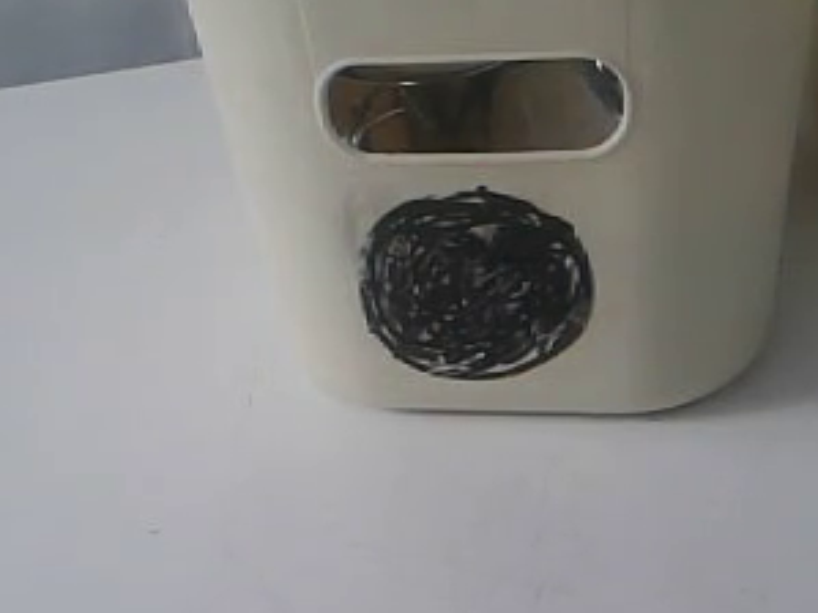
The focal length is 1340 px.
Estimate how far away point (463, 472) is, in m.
0.410
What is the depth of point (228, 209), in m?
0.566
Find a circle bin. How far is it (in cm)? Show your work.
Position in the image: (581, 264)
Opposite edges: (231, 147), (792, 147)
Size in pixels = 792 - 231 = 561 px
Real size ≈ 15.6 cm
Distance = focal length · real size / size in pixels = 1340 · 15.6 / 561 = 37.3 cm
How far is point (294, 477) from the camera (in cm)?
41.6
